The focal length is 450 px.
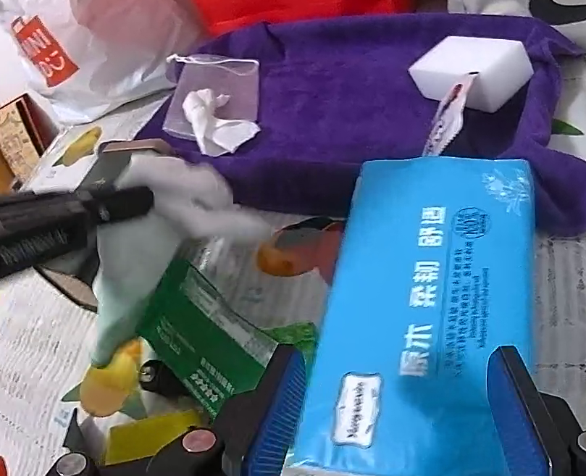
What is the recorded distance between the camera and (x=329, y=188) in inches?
10.79

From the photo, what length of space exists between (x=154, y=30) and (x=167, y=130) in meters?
0.166

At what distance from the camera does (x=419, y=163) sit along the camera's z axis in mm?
212

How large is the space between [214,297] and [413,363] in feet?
0.430

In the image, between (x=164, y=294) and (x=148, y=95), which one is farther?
(x=148, y=95)

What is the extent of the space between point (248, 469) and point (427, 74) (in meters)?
0.297

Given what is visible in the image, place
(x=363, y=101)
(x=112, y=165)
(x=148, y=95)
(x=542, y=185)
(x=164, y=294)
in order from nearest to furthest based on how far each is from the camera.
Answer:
(x=542, y=185) < (x=164, y=294) < (x=112, y=165) < (x=363, y=101) < (x=148, y=95)

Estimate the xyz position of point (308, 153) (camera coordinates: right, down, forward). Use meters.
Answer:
(0.011, -0.063, 0.331)

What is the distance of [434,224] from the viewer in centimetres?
18.5

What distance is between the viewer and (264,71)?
1.447 feet

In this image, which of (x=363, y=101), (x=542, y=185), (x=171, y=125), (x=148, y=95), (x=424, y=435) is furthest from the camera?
(x=148, y=95)

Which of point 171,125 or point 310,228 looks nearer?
point 310,228

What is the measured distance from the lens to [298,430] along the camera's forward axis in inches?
6.22

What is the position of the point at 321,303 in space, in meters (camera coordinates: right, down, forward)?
(0.016, 0.038, 0.255)

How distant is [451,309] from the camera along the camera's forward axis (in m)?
0.158

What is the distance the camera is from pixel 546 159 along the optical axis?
0.213 metres

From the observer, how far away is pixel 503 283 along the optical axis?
0.513ft

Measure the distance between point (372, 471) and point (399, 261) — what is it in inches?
3.36

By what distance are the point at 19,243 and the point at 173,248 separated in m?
0.120

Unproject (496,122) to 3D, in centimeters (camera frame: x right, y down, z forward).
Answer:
(13.7, -8.1, 27.6)

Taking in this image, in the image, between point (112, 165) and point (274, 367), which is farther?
point (112, 165)

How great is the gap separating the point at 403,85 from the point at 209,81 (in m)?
0.190

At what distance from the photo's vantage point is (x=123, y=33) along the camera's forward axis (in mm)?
440
